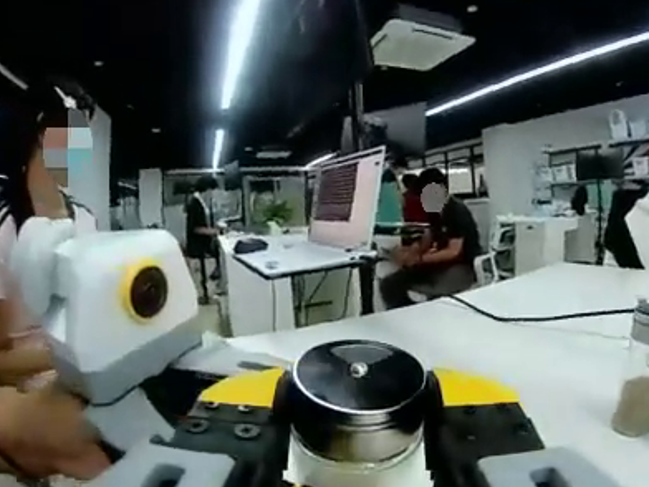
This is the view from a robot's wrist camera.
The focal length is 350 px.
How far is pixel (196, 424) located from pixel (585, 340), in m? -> 0.587 m
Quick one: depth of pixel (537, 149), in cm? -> 483.6 cm
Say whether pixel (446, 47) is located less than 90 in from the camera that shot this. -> no
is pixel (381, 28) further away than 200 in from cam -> no
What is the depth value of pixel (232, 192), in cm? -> 473.8 cm
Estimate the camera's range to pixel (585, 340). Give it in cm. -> 43.4 cm
